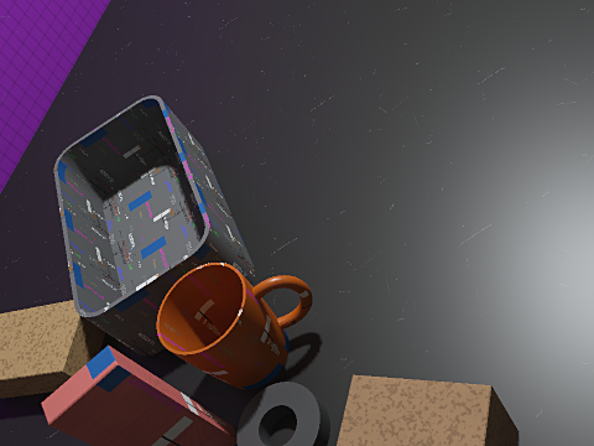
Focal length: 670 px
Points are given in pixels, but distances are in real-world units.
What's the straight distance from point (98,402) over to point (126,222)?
About 0.344 m

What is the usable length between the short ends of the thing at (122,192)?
About 0.244 m

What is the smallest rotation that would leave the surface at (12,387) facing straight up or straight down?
About 90 degrees

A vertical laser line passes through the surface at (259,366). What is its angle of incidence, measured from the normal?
About 84 degrees

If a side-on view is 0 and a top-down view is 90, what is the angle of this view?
About 45 degrees

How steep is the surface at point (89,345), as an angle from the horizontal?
About 90 degrees

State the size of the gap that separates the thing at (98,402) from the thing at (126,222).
About 0.109 m

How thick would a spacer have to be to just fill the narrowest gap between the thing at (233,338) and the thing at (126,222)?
About 0.023 m

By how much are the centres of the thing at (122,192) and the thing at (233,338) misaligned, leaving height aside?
About 0.192 m

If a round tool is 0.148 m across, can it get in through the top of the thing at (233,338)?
No

